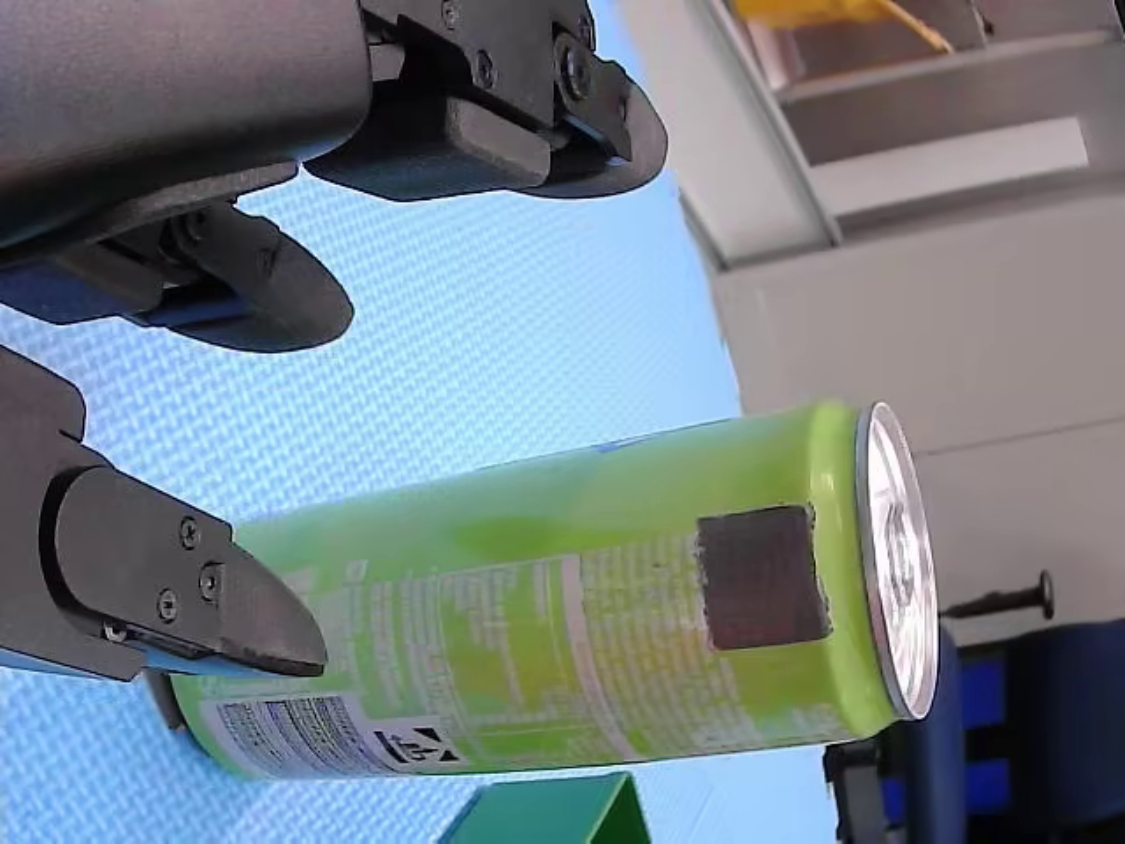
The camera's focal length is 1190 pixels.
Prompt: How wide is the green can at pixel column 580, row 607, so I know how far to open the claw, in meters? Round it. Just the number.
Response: 0.05

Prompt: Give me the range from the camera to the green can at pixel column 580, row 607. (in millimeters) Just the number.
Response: 178

